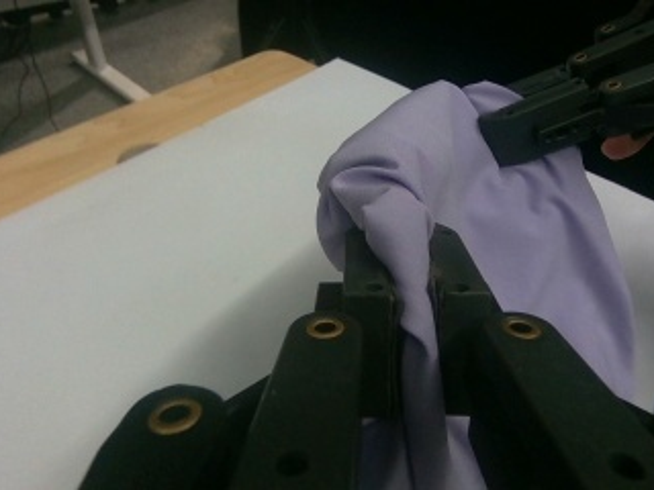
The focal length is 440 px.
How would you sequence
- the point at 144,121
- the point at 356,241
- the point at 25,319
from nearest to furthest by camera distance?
1. the point at 356,241
2. the point at 25,319
3. the point at 144,121

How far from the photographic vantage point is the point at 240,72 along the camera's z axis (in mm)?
511

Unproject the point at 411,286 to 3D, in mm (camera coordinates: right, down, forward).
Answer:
(16, 8, 83)

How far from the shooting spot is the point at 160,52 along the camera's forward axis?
1.757m

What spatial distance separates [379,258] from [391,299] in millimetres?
13

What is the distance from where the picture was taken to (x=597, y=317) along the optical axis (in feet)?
0.513

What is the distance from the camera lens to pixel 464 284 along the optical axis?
8.0 centimetres

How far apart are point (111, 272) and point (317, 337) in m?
0.250

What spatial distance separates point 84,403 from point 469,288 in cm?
21.9

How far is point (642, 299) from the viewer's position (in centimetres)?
30.1

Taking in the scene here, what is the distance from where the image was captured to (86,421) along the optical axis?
0.221 meters

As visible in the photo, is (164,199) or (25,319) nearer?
(25,319)

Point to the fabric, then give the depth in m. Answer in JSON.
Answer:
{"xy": [403, 205], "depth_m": 0.094}

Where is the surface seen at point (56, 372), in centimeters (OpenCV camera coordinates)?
(-14.0, 6.6, 23.6)

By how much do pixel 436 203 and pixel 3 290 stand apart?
26.4cm

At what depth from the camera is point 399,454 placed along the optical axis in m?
0.079

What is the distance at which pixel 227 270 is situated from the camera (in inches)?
11.49
